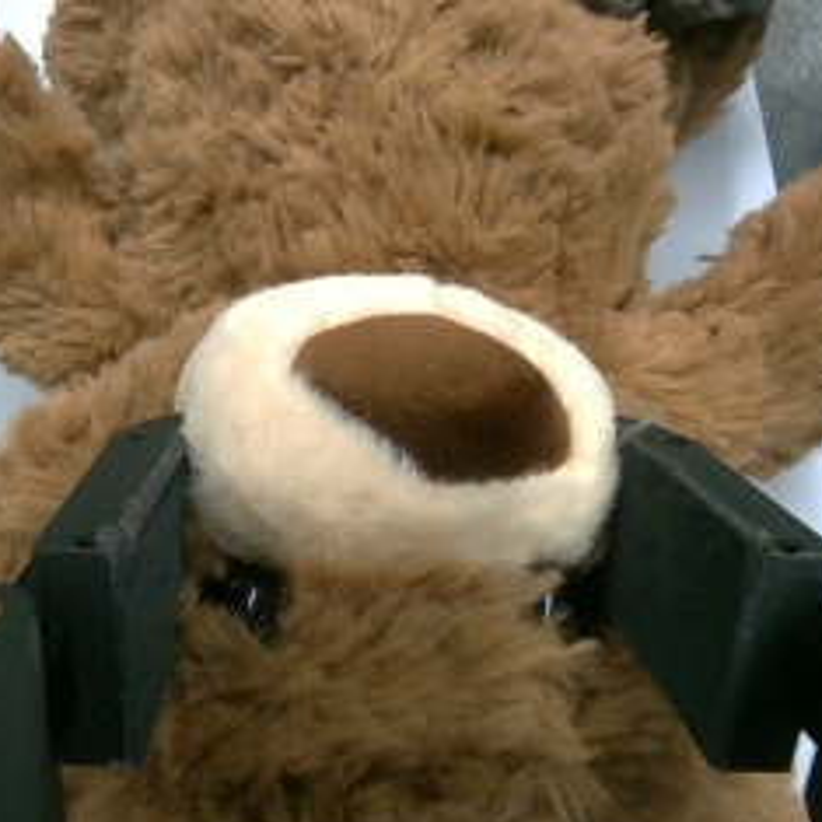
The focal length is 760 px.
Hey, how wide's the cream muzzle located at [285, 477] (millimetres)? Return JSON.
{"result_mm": 53}
